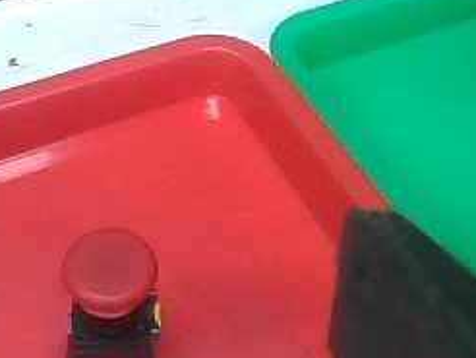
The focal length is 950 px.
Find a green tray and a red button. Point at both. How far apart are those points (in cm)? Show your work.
Green tray: at (455, 76), depth ~ 57.4 cm
Red button: at (111, 262), depth ~ 37.8 cm
Offset across the image ~ 20.9 cm
Depth offset = 57.4 - 37.8 = 19.6 cm
Distance = sqrt(offset across the image**2 + depth offset**2) = sqrt(20.9**2 + 19.6**2) = 28.7 cm
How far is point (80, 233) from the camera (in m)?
0.482
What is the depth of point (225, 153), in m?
0.523
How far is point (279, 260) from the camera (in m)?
0.471
